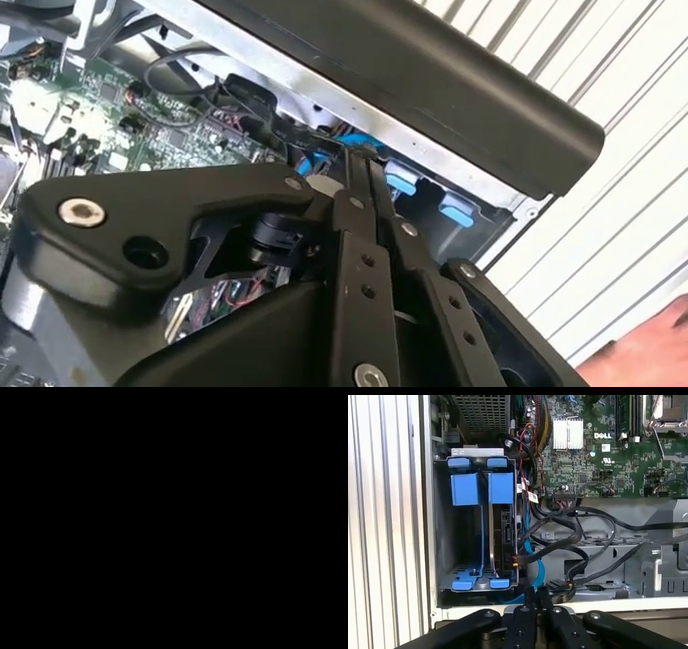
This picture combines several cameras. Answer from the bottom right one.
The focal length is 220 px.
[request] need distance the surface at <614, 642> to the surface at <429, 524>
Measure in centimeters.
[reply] 14.9
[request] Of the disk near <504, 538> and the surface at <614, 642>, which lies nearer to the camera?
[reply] surface at <614, 642>
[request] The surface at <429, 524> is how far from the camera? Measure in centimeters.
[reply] 17.7
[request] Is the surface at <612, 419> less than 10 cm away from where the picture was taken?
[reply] no
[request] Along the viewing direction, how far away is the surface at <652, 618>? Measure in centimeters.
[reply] 18.9
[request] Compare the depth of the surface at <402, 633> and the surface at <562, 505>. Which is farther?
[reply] surface at <562, 505>
